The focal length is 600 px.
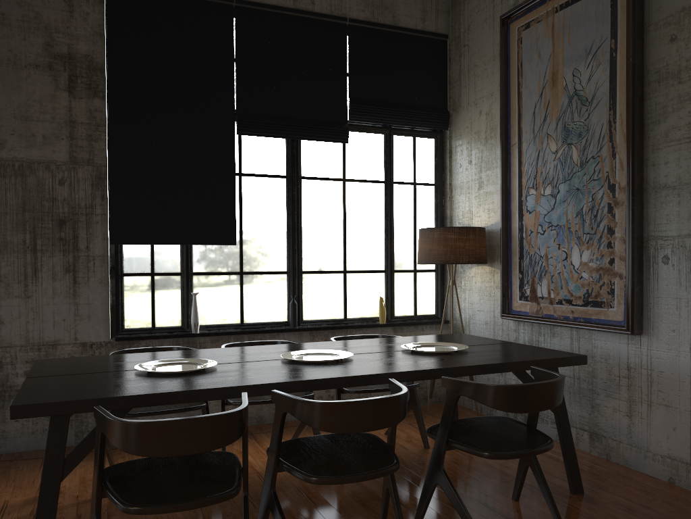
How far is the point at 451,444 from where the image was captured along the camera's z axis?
3.65m

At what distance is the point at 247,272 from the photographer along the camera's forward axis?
6.33 metres

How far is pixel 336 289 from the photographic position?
22.1 feet

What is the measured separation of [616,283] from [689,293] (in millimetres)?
608

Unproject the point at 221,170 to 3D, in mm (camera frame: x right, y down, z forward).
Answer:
(-1268, -1106, 6125)

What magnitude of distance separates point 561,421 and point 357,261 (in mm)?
3125

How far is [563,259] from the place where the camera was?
17.9 ft

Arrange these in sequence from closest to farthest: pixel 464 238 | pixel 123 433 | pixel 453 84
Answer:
pixel 123 433, pixel 464 238, pixel 453 84

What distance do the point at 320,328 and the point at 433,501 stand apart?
2.66 meters

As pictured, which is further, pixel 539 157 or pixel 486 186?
pixel 486 186

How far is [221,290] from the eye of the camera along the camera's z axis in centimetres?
623

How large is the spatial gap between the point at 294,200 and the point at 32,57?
109 inches

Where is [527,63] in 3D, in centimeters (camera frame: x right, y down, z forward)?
(178, -210, 584)

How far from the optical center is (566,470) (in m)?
4.36

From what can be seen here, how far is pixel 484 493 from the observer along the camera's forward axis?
14.3 feet

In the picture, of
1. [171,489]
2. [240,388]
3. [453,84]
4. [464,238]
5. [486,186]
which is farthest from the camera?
[453,84]

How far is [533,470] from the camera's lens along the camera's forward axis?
398 cm

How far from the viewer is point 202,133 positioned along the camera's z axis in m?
6.04

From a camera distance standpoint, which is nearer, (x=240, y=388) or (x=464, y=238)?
(x=240, y=388)

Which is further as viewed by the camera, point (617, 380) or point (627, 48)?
point (617, 380)

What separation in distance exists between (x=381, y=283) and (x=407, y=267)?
397 millimetres

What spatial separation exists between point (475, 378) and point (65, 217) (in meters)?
4.59

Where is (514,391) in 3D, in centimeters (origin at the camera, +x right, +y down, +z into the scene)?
(95, 64, 338)
